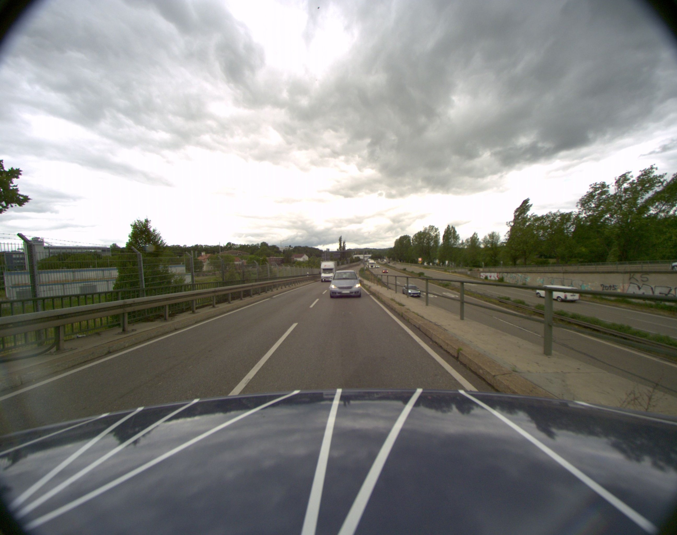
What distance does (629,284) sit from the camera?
28648 millimetres

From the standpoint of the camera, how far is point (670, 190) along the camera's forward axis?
1454 inches

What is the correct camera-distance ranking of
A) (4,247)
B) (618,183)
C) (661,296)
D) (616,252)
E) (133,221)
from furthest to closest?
(618,183) → (616,252) → (661,296) → (133,221) → (4,247)

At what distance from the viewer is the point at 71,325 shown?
15.0ft

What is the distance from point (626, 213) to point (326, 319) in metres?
56.1

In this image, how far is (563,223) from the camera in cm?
4635

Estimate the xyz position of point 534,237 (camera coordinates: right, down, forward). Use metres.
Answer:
(43.17, -7.24, 52.74)

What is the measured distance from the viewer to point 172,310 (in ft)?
27.4

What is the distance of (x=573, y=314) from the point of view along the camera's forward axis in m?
20.5

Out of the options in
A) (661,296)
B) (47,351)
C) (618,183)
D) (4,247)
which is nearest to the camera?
(4,247)

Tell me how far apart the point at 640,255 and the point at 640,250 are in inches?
39.1

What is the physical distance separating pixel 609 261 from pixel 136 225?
6232 centimetres

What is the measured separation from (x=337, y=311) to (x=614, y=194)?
69.3m

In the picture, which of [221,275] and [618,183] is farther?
[618,183]

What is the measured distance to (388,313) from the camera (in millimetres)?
8956

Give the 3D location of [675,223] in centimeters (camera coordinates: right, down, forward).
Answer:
(4490, -620, 3183)

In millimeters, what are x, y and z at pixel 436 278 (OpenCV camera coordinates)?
(25407, 2169, 62641)

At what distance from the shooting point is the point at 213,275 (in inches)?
447

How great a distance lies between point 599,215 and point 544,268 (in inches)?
488

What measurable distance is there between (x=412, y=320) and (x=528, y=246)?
67.8m

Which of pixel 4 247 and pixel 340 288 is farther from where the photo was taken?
pixel 340 288

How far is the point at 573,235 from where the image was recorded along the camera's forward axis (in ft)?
160

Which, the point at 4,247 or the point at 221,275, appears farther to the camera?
the point at 221,275
